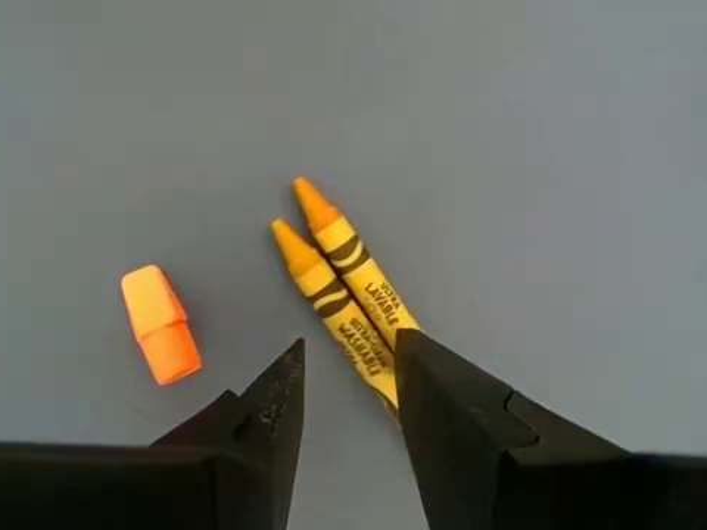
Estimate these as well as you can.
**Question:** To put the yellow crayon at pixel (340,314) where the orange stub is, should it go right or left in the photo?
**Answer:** Left

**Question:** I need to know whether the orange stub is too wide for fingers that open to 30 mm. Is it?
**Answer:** No

